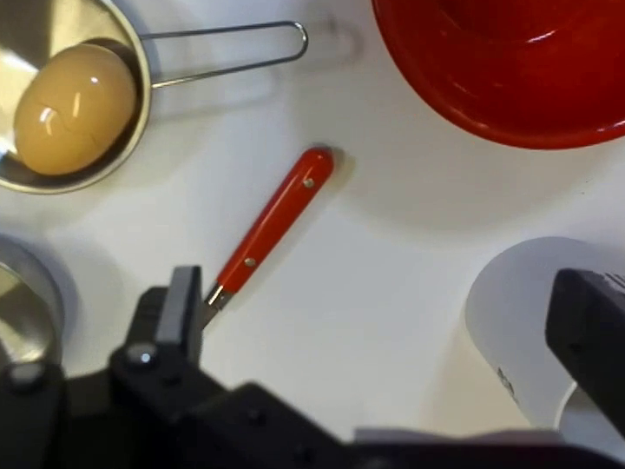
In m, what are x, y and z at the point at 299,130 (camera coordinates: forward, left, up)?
(0.314, 0.007, 0.051)

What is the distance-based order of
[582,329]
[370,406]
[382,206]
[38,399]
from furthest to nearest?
[370,406]
[382,206]
[582,329]
[38,399]

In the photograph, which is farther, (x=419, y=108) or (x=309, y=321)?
(x=309, y=321)

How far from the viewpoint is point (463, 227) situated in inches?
13.57

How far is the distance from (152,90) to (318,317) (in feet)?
0.494

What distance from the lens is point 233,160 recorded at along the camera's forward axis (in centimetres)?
31.6

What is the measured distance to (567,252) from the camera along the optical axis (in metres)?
0.342

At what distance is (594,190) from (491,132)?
0.109 meters

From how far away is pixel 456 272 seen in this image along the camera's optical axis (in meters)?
0.354

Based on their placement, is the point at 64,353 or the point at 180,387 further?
the point at 64,353

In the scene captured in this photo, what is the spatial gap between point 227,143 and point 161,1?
73 mm

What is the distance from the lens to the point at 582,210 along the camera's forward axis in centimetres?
34.9

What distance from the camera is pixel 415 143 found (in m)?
0.324

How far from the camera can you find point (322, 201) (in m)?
0.329

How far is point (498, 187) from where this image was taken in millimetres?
338

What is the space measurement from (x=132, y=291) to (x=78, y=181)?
2.94 inches

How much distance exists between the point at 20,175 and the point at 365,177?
0.168 meters

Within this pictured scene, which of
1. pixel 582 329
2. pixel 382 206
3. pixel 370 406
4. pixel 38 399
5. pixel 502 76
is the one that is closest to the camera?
pixel 38 399

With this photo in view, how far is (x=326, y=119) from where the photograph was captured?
31.4 centimetres

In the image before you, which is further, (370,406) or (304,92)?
(370,406)

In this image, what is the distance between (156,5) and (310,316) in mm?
180

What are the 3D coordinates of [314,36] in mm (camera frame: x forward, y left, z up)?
(299, -1, 93)

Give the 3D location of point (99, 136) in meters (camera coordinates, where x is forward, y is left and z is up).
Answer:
(0.270, 0.093, 0.043)
